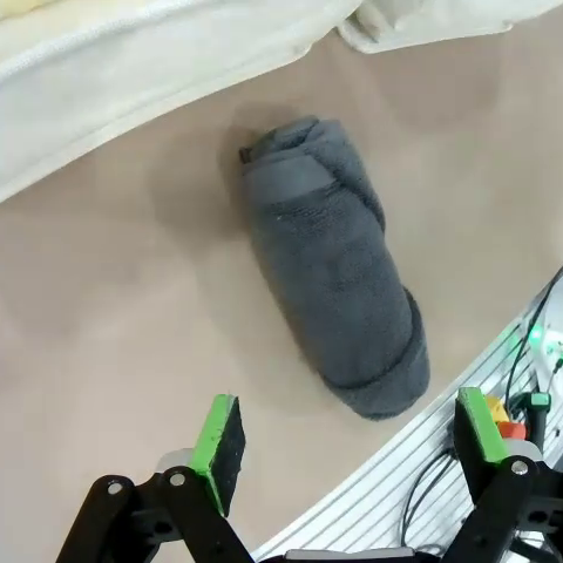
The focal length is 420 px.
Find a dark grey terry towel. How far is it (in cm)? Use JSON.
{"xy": [317, 216], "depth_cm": 24.1}
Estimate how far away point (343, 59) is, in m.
0.320
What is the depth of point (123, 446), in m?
0.243
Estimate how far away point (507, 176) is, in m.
0.442
